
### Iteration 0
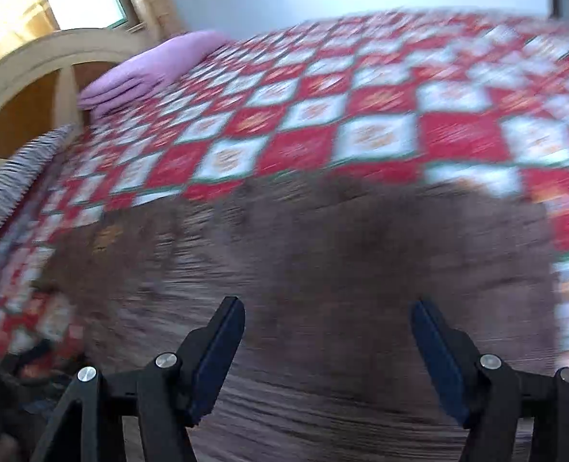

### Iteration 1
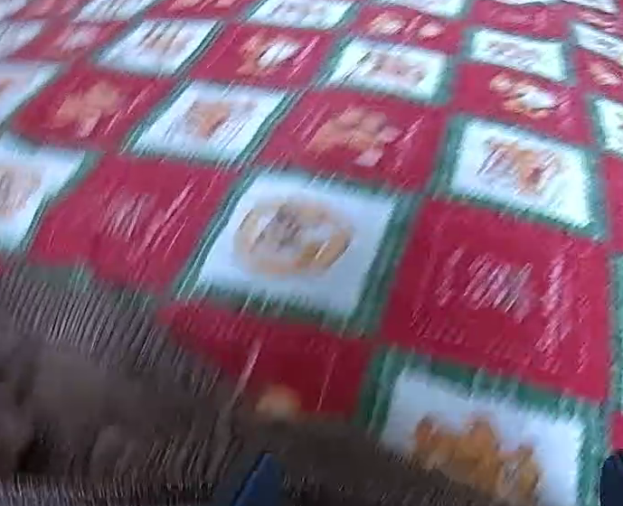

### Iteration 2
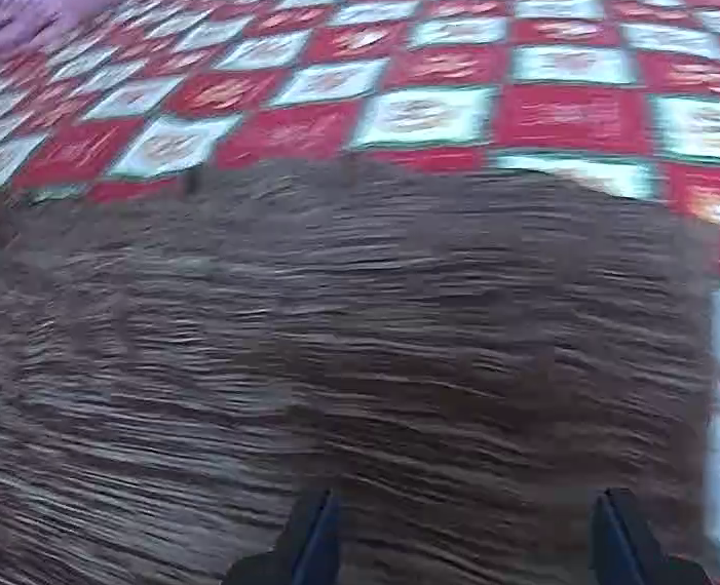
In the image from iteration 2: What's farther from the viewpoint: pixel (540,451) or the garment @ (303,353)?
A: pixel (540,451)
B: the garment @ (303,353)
B
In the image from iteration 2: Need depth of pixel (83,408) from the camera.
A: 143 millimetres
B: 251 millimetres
B
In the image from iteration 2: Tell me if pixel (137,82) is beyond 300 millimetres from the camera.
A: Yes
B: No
A
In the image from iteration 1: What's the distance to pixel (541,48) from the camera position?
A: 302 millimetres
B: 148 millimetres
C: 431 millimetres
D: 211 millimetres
C
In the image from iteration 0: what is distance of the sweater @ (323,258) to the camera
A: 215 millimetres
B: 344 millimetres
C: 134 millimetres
A
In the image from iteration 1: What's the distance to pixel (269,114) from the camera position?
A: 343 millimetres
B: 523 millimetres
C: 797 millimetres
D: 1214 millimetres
A
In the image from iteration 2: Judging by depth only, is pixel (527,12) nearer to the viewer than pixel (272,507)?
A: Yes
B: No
B
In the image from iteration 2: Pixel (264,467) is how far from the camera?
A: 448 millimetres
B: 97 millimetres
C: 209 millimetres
C
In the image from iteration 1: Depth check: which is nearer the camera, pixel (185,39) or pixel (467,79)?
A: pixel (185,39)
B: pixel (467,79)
B
